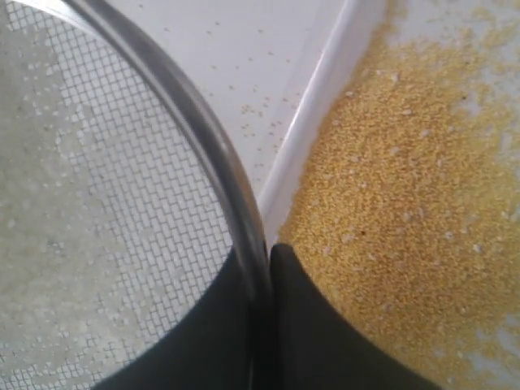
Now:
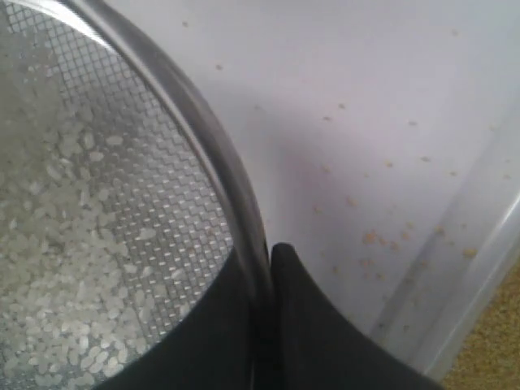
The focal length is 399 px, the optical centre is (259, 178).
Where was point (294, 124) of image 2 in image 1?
[204, 46]
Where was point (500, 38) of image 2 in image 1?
out of view
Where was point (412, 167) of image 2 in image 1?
[276, 66]
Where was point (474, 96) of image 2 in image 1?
[309, 17]
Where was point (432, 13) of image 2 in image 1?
out of view
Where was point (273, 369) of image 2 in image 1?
on the gripper
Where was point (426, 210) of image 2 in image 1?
[286, 92]
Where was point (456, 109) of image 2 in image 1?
[299, 26]
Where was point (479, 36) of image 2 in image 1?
out of view
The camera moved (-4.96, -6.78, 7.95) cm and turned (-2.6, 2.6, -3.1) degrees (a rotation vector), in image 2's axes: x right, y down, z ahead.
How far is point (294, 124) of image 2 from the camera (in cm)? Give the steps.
In image 1: (204, 46)
Lens distortion: small
Without the rotation = (204, 46) rotated by (2.6, -2.6, 3.1) degrees = (192, 21)
Disparity in y = 21 - 124 = -103 px
Pixels from centre = 21 - 178 = -157 px
Depth = (focal length × move down - pixels from centre × move ahead) / disparity = (399 × (-6.78) - (-157) × 7.95) / (-103) = (-2705.22 - (-1248.15)) / (-103) = -1457.07 / (-103) = 14.1 cm
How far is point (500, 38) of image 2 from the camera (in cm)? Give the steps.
In image 1: out of view, so can't triangulate
Depth by eye ≈ 13.3 cm
